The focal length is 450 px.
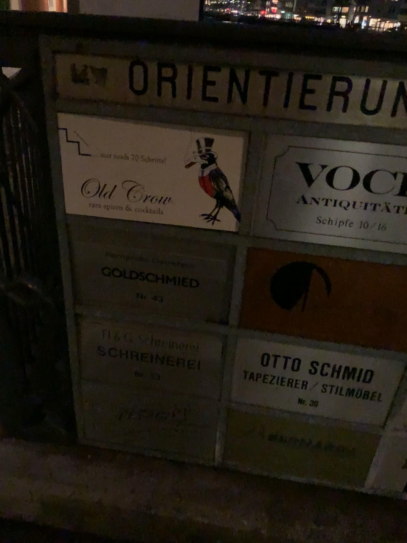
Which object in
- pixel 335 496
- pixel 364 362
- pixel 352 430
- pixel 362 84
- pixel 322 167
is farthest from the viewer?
pixel 335 496

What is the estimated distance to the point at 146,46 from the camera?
2.28 feet

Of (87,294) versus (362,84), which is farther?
(87,294)

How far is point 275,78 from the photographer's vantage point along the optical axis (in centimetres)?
68

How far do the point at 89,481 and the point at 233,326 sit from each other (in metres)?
0.58

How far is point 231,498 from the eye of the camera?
1.10 m

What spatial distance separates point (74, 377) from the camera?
105 cm

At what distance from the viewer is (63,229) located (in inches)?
33.7

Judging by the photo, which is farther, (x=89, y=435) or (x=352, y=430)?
(x=89, y=435)

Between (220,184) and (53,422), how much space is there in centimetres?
87

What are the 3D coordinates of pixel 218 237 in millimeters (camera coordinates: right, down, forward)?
(29, -52, 825)

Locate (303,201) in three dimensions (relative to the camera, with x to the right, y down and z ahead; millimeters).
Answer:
(169, -108, 756)

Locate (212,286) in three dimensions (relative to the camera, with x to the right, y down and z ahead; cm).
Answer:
(2, 4, 88)

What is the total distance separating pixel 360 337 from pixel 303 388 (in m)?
0.17

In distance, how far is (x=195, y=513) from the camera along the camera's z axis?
3.51 feet

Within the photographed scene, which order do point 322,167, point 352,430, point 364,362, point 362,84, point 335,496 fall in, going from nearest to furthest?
point 362,84
point 322,167
point 364,362
point 352,430
point 335,496

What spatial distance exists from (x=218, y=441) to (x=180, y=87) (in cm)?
79

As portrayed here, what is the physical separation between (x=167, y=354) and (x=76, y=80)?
56 centimetres

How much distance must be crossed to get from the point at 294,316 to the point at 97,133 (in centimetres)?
49

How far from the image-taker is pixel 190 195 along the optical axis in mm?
791

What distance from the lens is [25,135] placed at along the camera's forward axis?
1.38 meters

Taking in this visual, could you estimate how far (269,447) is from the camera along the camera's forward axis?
3.43 ft

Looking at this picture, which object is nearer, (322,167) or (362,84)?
(362,84)
